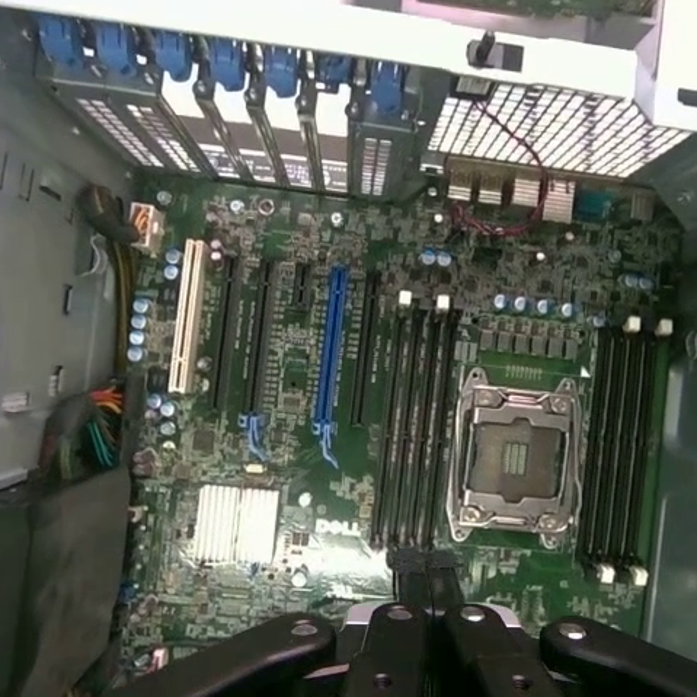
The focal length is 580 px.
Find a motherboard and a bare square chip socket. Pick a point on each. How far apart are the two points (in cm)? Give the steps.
Motherboard: at (377, 377), depth ≈ 33.7 cm
Bare square chip socket: at (514, 479), depth ≈ 34.1 cm
Gap in the image plane ≈ 10.1 cm
Depth gap = 34.1 − 33.7 = 0.4 cm
Straight-line distance = √(gap in the image plane² + depth gap²) = √(10.1² + 0.4²) = 10.1 cm
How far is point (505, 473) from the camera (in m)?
0.340
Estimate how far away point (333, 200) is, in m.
0.340
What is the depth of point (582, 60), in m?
0.196
